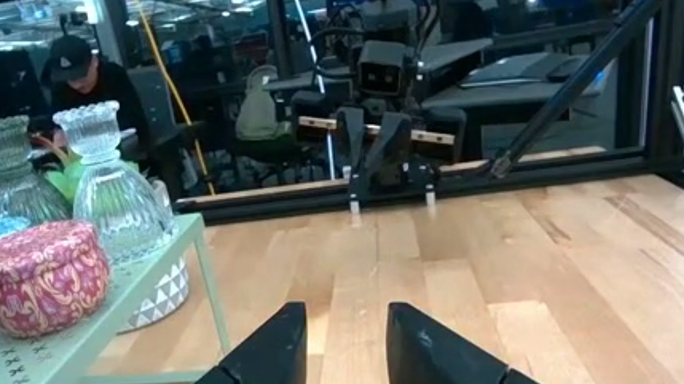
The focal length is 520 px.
If I'm looking through this camera, how far away is the spot at column 222, row 97?
(1) 13.92 metres (2) 29.07 metres (3) 6.67 metres (4) 3.19 metres
(4) 3.19 metres
If I'm looking through this camera, how far away is the spot at column 284, row 75?
(1) 11.15 metres (2) 1.44 metres (3) 2.84 metres (4) 5.63 metres
(2) 1.44 metres
What's the camera depth reading for the spot at column 267, row 212?
(1) 0.38 metres (2) 0.79 metres
(2) 0.79 metres
